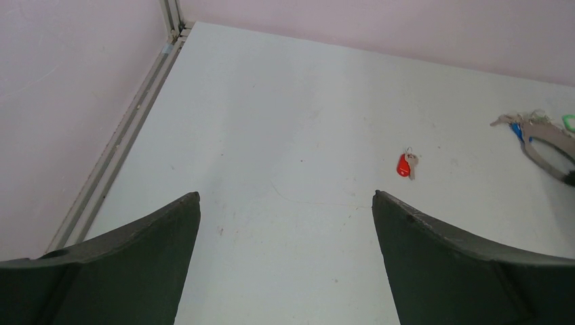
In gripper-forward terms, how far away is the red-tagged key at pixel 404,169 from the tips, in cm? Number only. 22.7
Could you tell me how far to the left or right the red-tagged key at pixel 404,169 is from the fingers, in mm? right 196
